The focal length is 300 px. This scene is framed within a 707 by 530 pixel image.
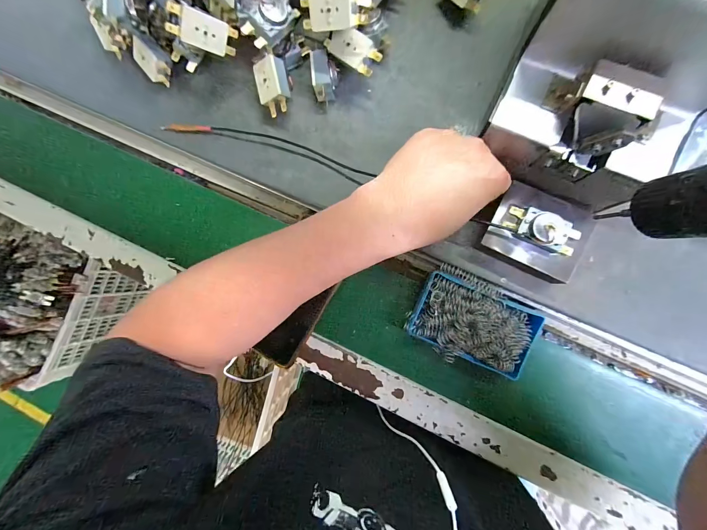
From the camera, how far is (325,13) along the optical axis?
0.256m

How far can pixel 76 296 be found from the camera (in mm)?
847

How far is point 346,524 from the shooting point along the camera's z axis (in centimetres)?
21.2

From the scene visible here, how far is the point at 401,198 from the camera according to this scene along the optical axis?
0.667 ft

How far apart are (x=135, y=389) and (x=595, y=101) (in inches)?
13.66

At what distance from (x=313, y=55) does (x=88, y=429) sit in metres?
0.346

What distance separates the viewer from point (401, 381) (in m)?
0.331

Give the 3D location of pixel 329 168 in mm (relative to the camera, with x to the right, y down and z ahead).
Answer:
(-25, -100, 314)

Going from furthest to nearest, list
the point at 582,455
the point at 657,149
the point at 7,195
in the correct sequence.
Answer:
the point at 7,195 → the point at 582,455 → the point at 657,149

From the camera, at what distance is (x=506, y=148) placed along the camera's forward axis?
0.835ft

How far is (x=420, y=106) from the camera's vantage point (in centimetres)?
31.3

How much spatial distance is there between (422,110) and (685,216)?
0.759 feet

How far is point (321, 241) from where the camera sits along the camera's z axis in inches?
8.42

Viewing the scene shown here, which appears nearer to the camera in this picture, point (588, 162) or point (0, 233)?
point (588, 162)

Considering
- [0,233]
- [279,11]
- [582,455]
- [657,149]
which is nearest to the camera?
[657,149]

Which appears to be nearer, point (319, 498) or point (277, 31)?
point (319, 498)

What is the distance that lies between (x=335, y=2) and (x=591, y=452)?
1.616ft

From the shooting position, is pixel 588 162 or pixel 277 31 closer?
pixel 588 162

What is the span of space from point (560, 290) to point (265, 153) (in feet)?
1.070

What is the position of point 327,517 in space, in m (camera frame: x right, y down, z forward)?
(-0.018, 0.177, 0.213)

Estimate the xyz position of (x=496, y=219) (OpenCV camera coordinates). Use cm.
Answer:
(12.9, -4.1, 27.4)

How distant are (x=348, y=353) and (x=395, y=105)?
27.1 centimetres

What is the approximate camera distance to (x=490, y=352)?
29.2 centimetres
